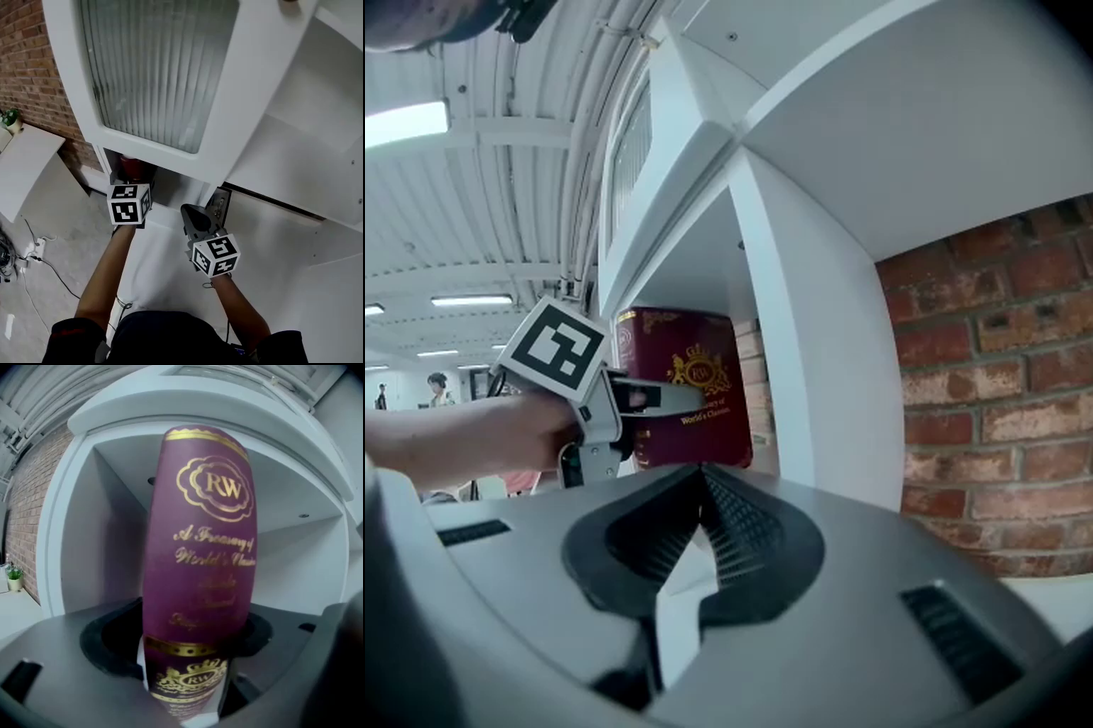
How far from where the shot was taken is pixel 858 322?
127mm

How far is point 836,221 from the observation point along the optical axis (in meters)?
0.146

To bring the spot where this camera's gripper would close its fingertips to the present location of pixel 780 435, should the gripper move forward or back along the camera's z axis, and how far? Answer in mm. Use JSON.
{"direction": "back", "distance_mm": 28}

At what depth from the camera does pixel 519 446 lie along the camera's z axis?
10.8 cm

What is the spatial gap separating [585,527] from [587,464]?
0.126 m

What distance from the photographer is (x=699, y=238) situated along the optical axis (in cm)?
12.7

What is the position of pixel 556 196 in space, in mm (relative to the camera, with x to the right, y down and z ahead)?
(-1515, -1535, 1261)

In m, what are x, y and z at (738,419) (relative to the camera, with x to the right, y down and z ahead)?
(0.013, 0.073, 0.283)

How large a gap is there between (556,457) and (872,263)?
0.374m

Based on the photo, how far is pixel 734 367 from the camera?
0.970 ft

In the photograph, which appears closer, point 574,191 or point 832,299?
point 832,299

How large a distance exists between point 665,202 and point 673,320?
139 millimetres

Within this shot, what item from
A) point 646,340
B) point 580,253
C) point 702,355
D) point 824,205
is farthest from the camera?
point 580,253

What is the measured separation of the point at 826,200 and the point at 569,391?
0.737 ft

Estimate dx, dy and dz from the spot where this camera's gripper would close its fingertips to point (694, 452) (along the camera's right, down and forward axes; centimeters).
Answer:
(-1.9, 4.9, 12.3)

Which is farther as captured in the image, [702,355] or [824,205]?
[702,355]

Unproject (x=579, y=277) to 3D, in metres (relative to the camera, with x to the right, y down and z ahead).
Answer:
(-1.736, -1.015, 2.057)

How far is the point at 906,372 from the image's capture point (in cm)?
26.9

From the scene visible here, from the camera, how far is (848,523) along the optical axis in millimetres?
53

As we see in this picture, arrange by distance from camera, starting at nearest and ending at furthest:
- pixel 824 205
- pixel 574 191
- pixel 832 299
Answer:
1. pixel 832 299
2. pixel 824 205
3. pixel 574 191

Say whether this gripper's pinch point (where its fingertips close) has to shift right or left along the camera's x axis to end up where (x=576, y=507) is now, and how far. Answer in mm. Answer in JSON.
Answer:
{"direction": "left", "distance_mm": 29}

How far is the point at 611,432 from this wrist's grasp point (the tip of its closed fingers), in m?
0.080

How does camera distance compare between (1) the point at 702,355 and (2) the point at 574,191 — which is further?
(2) the point at 574,191

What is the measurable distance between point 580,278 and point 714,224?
2.783 meters

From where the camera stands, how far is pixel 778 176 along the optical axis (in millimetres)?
91

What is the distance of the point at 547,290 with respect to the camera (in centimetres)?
263.7

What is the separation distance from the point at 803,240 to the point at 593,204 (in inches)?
73.75
